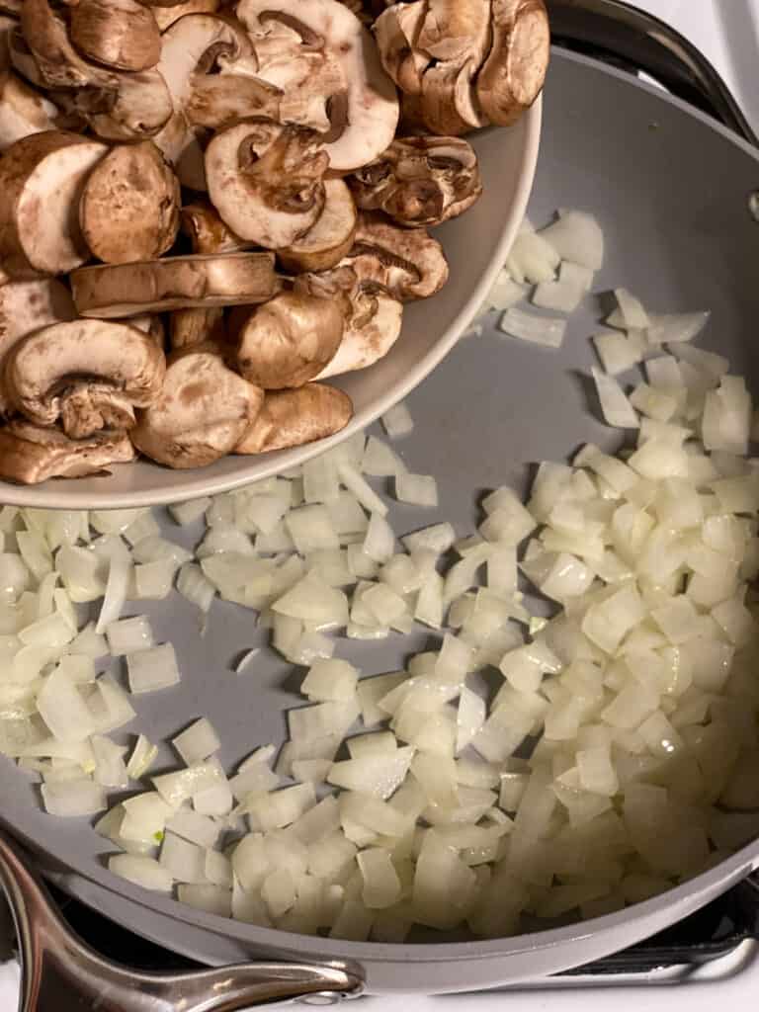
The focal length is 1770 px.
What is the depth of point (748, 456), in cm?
52.3
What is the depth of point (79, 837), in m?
0.464
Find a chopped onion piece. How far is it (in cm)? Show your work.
Location: (534, 328)
Edge pixels: (500, 320), (563, 335)
Apparent span = √((563 - 500)² + (335 - 320)²) = 65 px
Physical span ≈ 2.0 cm
Distance from the camera = focal length × physical span / apparent span = 1770 × 2.0 / 65 = 54.5 cm
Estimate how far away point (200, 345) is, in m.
0.404
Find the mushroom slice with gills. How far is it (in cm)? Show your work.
Location: (174, 284)
Edge pixels: (73, 292), (276, 276)
Apparent span = √((276 - 73)² + (292 - 276)²) = 204 px
Physical span ≈ 4.3 cm
Distance from the camera = focal length × physical span / apparent span = 1770 × 4.3 / 204 = 37.3 cm
